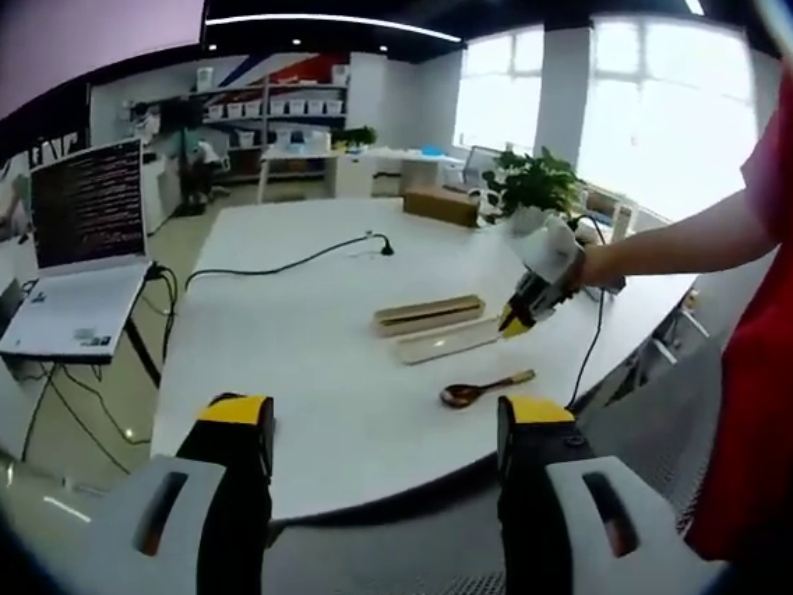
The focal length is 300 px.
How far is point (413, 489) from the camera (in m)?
0.271
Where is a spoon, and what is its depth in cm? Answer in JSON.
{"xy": [458, 397], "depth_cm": 38.8}
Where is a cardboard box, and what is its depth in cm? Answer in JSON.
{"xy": [440, 204], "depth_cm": 114.1}
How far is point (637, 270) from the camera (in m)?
0.298
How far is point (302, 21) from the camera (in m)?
3.725
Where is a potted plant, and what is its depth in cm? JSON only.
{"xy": [542, 183], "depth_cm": 102.9}
